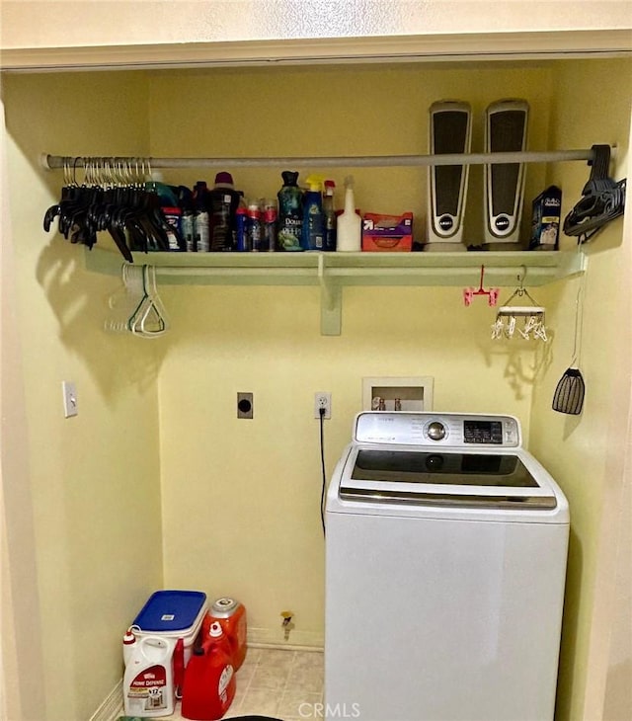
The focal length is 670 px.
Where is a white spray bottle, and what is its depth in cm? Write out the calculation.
Pixel: (349, 222)
Endpoints: (349, 175), (351, 252)
Apparent size = √((351 − 349)² + (252 − 175)²) = 77 px
Actual size ≈ 26.1 cm
Distance from the camera = focal length × actual size ÷ apparent size = 670 × 26.1 ÷ 77 = 227.1 cm
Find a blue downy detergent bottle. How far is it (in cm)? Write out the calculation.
Pixel: (289, 213)
Endpoints: (289, 250), (290, 170)
Apparent size = √((290 − 289)² + (250 − 170)²) = 80 px
Actual size ≈ 27.1 cm
Distance from the camera = focal length × actual size ÷ apparent size = 670 × 27.1 ÷ 80 = 227.0 cm
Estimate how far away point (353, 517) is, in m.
1.93
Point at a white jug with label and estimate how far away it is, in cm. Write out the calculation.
Pixel: (149, 679)
Endpoints: (146, 715), (153, 636)
Apparent size = √((153 − 146)² + (715 − 636)²) = 79 px
Actual size ≈ 27.1 cm
Distance from the camera = focal length × actual size ÷ apparent size = 670 × 27.1 ÷ 79 = 229.8 cm
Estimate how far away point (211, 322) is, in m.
2.55
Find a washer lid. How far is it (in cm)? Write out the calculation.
Pixel: (443, 479)
Endpoints: (345, 471), (552, 489)
Apparent size = √((552 − 345)² + (489 − 471)²) = 208 px
Actual size ≈ 63.1 cm
Distance from the camera = focal length × actual size ÷ apparent size = 670 × 63.1 ÷ 208 = 203.3 cm
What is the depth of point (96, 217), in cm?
188.1
